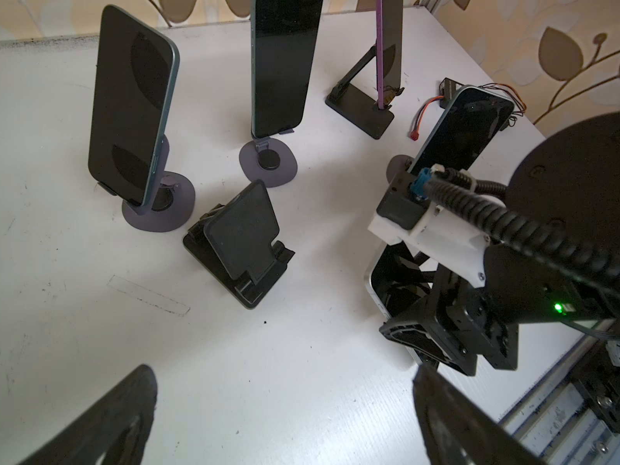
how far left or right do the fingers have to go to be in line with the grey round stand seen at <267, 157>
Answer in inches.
0.9 to the left
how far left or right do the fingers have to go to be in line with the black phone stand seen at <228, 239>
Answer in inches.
1.8 to the left
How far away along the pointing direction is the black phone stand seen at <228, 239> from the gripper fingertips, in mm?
135
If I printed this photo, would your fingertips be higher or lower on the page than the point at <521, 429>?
higher
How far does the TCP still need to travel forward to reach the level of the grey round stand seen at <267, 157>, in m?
0.323
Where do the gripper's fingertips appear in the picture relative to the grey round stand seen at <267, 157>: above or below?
below
